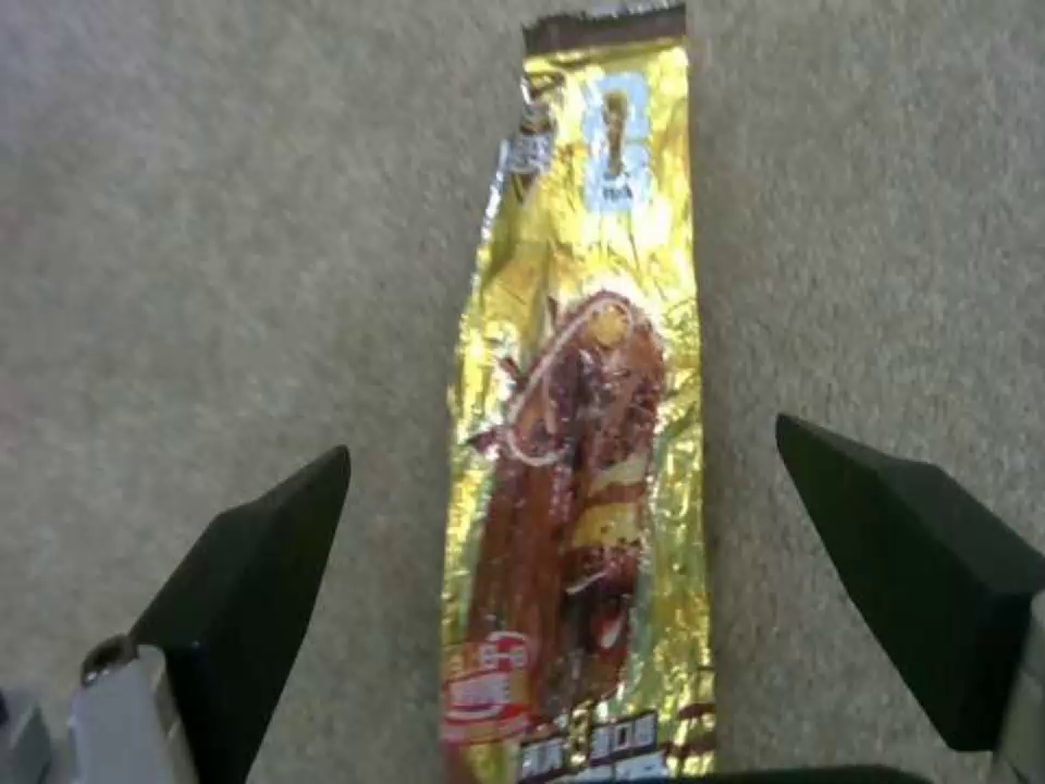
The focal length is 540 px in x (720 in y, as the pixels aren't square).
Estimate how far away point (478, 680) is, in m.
0.14
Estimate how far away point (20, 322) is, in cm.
17.1
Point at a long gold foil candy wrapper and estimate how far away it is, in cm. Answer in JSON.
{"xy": [578, 678], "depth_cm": 13.9}
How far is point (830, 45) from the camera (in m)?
0.18
